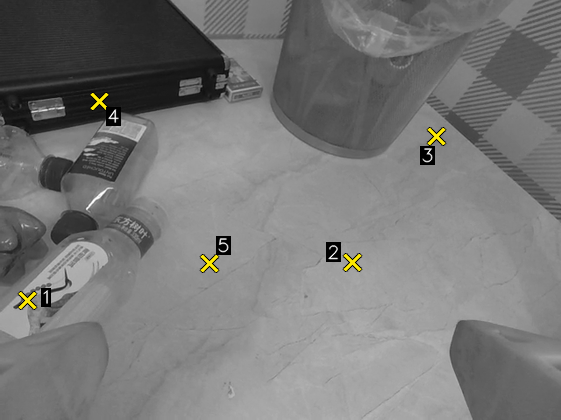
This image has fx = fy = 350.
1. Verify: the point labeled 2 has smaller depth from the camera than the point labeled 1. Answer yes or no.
no
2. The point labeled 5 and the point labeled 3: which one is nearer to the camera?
Should be the point labeled 5.
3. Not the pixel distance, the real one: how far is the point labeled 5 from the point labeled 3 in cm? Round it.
Roughly 49 cm.
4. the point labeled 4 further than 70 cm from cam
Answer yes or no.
no
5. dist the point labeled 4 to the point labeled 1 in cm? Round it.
roughly 26 cm
